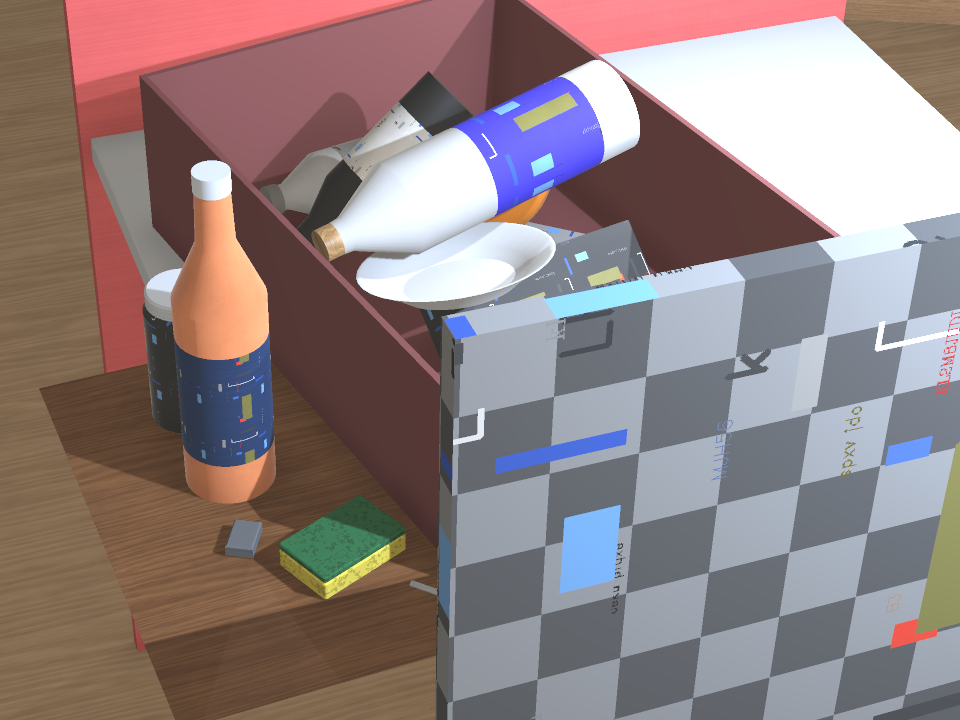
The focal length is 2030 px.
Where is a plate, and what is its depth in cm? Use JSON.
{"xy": [459, 267], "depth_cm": 179.6}
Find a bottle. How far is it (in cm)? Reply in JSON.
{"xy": [486, 165], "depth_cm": 177.2}
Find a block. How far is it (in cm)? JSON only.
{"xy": [243, 538], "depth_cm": 164.0}
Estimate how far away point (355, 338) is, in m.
1.661
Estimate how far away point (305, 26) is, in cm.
215.9
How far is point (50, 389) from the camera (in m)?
1.806
